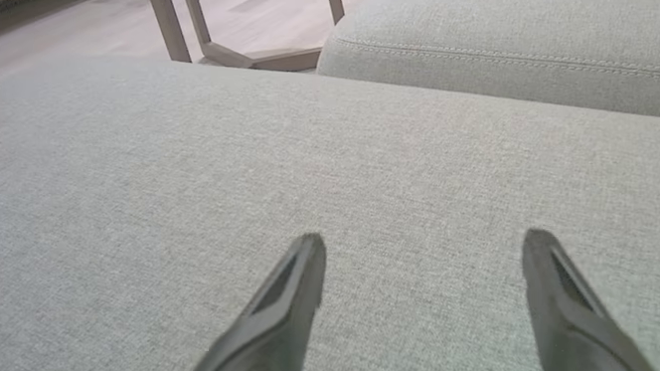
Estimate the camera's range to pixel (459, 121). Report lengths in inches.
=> I'd estimate 11.7 in.
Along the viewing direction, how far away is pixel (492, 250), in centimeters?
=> Roughly 18.9 cm from the viewpoint.
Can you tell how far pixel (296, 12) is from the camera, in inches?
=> Somewhere near 70.9 in.
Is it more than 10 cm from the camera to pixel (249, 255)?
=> yes
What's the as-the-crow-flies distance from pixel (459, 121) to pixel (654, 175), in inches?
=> approx 4.6 in
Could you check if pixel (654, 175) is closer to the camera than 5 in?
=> no
